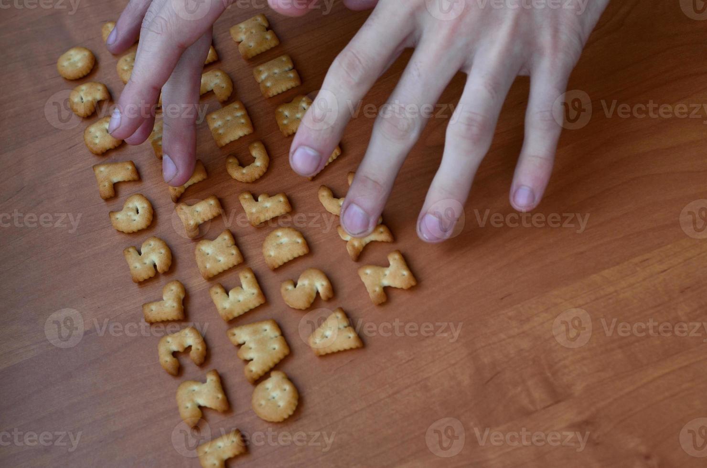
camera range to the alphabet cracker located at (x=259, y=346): 15.9 inches.
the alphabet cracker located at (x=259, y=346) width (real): 0.9 inches.
